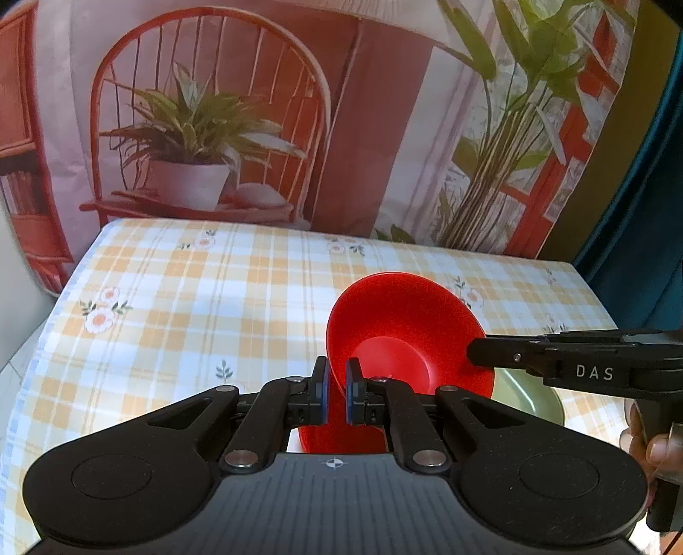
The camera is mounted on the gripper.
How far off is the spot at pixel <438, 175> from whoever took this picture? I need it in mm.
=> Approx. 505 mm
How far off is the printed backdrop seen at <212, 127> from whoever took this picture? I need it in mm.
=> Approx. 417 mm
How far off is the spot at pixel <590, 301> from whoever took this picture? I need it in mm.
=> Approx. 520 mm
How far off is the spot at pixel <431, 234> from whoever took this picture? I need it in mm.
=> Approx. 595 mm
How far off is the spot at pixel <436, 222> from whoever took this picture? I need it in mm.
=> Approx. 576 mm
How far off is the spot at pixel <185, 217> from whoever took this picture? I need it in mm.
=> Approx. 519 mm
